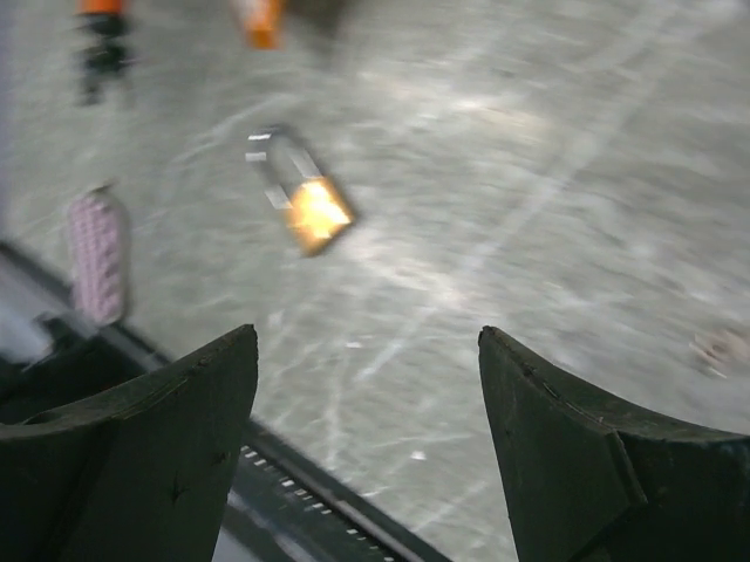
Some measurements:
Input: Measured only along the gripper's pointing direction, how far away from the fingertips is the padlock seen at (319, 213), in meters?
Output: About 0.198 m.
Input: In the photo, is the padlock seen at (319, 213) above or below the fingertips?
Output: Above.
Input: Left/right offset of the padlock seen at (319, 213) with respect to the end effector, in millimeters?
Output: Left 48 mm.
